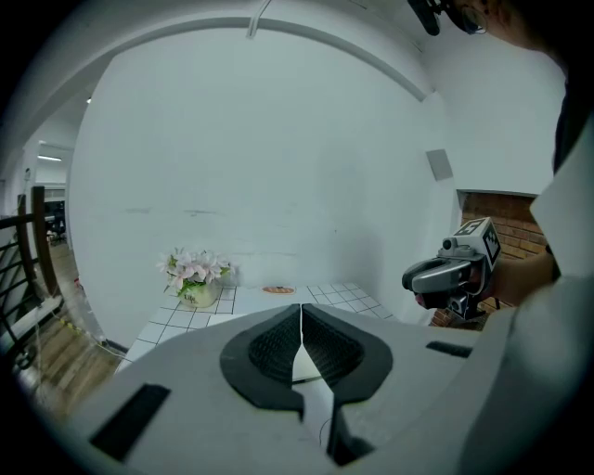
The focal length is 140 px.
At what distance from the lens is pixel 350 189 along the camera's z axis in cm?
60.4

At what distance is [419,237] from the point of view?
2.698 feet

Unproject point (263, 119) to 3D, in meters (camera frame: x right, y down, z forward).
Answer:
(-0.142, -0.461, 0.451)

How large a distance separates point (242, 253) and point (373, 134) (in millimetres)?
855

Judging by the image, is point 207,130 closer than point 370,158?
Yes

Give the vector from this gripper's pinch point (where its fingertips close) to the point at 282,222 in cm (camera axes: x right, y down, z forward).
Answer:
(-7.4, -10.8, 44.5)

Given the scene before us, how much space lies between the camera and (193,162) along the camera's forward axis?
422 mm

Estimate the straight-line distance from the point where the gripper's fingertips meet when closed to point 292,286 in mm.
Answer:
524

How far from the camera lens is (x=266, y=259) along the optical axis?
562 mm

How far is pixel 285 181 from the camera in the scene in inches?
20.75

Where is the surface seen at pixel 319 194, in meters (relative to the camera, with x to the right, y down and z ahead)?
(0.087, -0.175, 0.572)

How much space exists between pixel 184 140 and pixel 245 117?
258 mm

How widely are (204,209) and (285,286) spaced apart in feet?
1.492

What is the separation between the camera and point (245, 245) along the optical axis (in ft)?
1.743

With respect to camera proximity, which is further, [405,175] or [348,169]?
[405,175]

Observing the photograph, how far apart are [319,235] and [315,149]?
0.365 metres

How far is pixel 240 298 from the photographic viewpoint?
1.522 feet

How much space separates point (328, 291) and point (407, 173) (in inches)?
32.66

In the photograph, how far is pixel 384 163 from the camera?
629 mm

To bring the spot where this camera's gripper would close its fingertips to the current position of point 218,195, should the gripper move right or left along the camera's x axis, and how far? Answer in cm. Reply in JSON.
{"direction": "left", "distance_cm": 30.9}

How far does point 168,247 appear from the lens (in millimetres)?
447

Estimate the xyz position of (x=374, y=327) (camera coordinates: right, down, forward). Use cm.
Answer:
(4.0, 5.0, 6.2)

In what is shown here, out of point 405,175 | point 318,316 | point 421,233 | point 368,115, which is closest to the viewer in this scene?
point 318,316

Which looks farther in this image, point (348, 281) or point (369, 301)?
point (348, 281)

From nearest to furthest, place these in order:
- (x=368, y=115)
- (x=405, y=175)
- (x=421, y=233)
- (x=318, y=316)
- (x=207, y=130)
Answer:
1. (x=318, y=316)
2. (x=207, y=130)
3. (x=368, y=115)
4. (x=405, y=175)
5. (x=421, y=233)

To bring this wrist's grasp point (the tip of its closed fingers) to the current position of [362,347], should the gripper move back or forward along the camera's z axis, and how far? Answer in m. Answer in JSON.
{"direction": "back", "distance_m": 0.062}

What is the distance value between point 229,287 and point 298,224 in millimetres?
382
